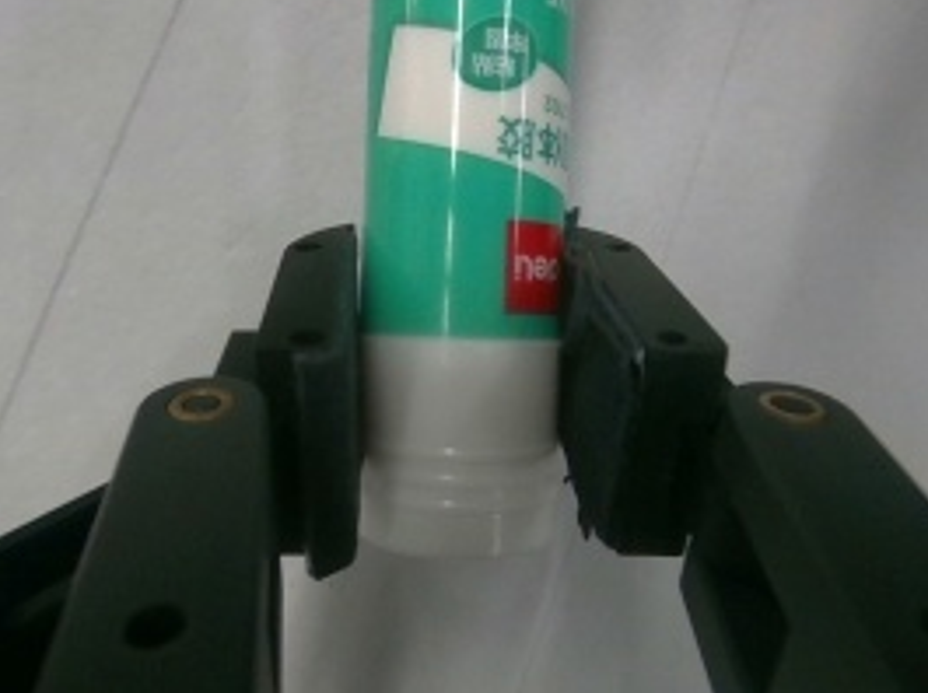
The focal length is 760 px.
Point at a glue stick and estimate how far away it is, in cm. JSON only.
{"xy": [471, 1], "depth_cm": 7.6}
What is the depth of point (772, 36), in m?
0.131
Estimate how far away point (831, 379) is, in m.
0.124
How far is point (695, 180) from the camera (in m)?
0.128
